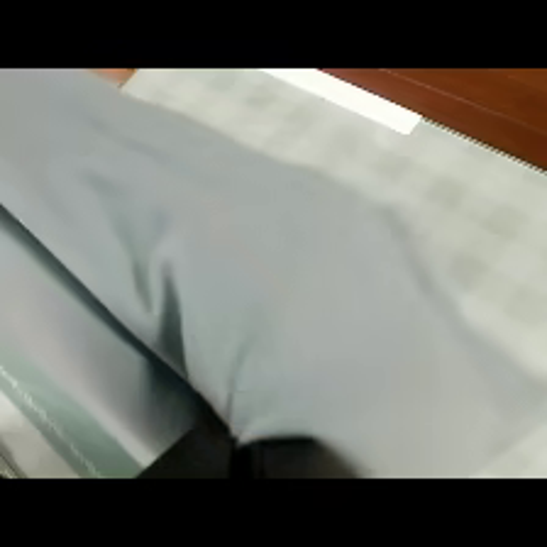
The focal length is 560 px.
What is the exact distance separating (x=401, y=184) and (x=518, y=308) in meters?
0.20

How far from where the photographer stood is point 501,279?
611 mm

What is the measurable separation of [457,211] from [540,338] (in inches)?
6.69

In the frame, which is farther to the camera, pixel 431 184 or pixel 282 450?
pixel 431 184

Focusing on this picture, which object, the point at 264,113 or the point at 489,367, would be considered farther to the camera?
the point at 264,113

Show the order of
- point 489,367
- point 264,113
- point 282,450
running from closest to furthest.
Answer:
point 282,450 → point 489,367 → point 264,113

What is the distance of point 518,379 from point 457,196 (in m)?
0.22

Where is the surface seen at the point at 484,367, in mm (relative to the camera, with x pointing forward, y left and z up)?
(579, -255, -66)

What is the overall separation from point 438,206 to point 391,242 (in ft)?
0.23

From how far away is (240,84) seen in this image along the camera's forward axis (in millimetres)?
829

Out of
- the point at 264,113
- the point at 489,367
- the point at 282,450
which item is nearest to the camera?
the point at 282,450

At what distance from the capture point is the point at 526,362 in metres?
0.57

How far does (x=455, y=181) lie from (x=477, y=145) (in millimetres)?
56

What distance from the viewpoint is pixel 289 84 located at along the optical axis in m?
0.80

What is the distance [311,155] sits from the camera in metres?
0.74

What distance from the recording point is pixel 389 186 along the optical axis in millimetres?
689

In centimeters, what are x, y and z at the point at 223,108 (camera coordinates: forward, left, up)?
(82.0, 2.1, 28.6)

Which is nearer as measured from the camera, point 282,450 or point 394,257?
point 282,450

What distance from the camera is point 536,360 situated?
570 millimetres

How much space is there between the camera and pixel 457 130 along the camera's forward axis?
2.283 ft

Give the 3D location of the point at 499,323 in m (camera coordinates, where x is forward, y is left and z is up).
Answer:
(0.596, -0.278, -0.021)

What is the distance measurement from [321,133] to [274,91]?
4.35 inches

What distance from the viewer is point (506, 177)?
646mm
